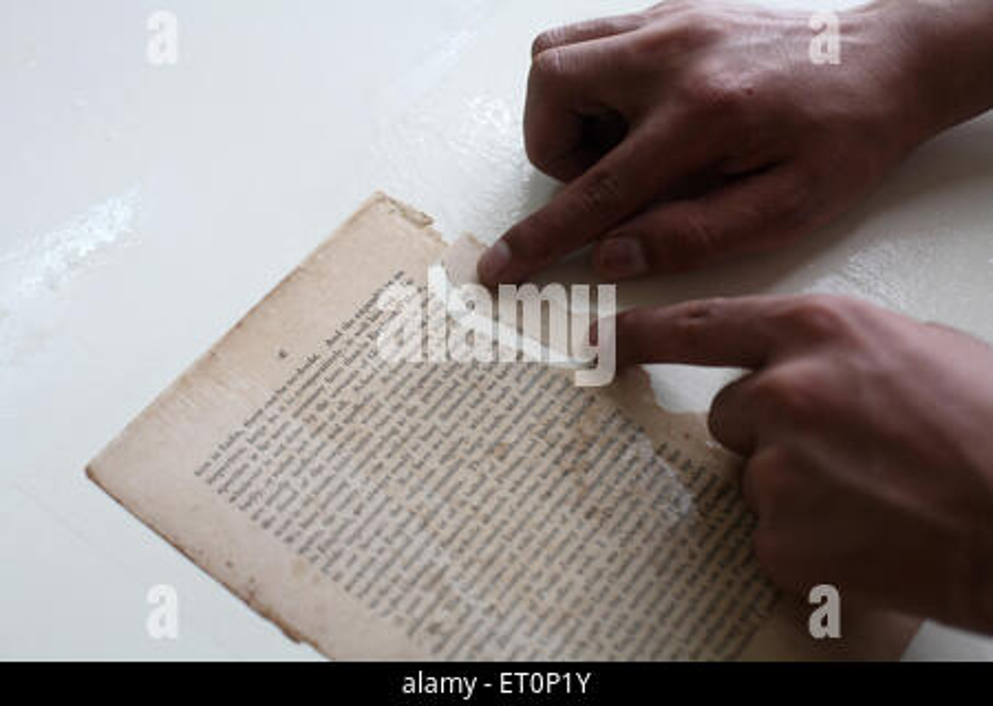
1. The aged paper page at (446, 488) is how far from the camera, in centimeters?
It's 32.8 cm away.
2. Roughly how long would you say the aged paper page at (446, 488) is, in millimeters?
Around 200 mm long.
